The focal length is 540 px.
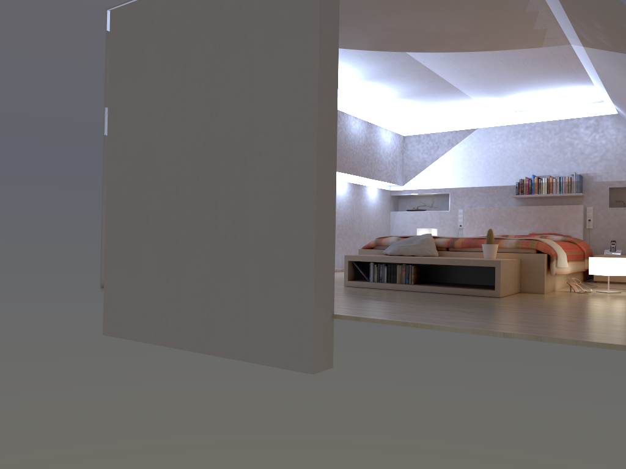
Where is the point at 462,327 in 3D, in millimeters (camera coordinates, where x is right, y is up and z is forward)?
(782, -488, 2836)

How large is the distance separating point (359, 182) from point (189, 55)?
4.76 meters

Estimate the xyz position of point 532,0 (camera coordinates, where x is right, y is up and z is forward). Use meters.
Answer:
(1.75, 1.86, 4.32)

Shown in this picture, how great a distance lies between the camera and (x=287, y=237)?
3.23 meters

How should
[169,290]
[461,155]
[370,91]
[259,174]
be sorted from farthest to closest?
[461,155] > [370,91] > [169,290] > [259,174]

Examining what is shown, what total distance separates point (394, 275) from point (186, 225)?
216 centimetres

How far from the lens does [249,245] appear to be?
3.39 meters

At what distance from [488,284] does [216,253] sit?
8.92 feet

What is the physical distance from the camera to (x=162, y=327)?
3.85 metres

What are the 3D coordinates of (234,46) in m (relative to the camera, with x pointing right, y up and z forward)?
(-0.51, 1.22, 3.50)

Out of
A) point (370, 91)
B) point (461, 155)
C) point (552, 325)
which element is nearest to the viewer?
point (552, 325)

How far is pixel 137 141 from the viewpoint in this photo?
13.3 ft

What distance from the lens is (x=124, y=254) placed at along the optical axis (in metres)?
4.11

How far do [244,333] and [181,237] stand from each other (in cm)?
84

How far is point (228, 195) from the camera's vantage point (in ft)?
11.5

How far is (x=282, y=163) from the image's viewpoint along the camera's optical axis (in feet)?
10.7

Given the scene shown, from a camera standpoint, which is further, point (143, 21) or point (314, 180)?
point (143, 21)

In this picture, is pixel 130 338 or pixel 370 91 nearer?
pixel 130 338

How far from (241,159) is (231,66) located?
0.62 m

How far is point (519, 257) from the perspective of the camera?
497 cm

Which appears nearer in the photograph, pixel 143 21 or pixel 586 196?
pixel 143 21

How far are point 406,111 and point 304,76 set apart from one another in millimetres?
5123

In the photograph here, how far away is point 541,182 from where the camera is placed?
7.54m
